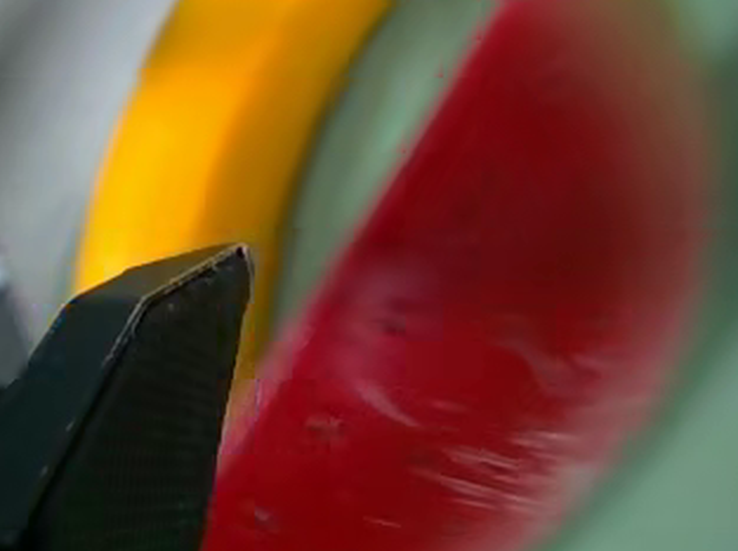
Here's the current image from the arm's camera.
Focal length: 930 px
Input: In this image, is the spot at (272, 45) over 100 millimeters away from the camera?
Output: Yes.
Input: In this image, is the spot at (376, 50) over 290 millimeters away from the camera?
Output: No.
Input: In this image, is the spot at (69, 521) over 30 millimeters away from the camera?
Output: Yes.
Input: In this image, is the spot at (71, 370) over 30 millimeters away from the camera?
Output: Yes.
